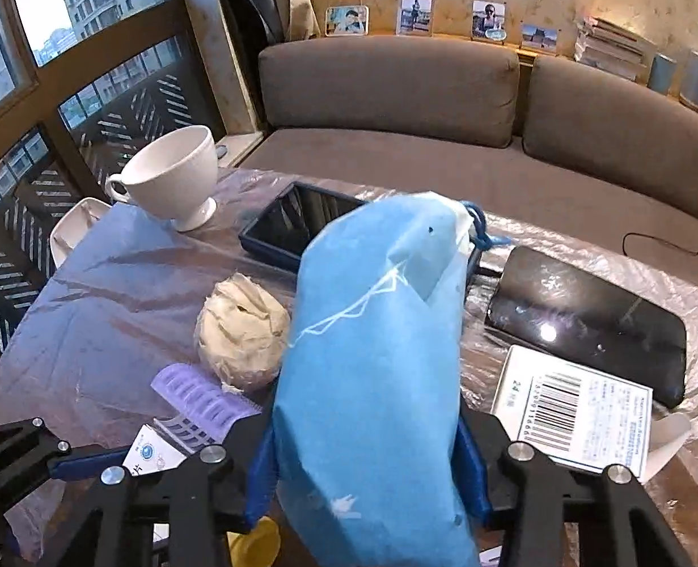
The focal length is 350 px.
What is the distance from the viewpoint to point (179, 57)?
3.582ft

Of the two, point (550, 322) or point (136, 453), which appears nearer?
point (136, 453)

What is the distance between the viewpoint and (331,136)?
46.36 inches

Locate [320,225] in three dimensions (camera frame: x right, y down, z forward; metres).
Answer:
(-0.020, -0.040, 0.237)

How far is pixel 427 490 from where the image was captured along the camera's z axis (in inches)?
2.81

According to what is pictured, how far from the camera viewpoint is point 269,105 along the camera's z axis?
1.247 metres

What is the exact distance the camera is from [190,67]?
114.4 centimetres

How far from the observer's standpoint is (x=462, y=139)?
105.3cm

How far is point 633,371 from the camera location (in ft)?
0.483

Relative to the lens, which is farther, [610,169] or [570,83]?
[610,169]

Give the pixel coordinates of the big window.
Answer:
(16, 35)

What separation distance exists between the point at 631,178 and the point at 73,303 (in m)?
1.363

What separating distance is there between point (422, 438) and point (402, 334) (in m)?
0.029

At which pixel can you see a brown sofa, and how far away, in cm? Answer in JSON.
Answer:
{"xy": [498, 109], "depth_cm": 93.1}

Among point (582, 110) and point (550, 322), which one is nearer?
point (550, 322)

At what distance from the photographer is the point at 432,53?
0.889 meters

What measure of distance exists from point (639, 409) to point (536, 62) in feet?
3.647

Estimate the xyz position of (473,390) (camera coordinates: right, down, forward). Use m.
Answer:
(0.064, 0.055, 0.167)

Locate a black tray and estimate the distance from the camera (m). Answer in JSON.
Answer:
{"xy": [588, 319], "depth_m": 0.173}

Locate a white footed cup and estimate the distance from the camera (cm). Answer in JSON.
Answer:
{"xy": [174, 179], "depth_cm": 23.0}

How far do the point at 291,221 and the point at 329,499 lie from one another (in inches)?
7.78
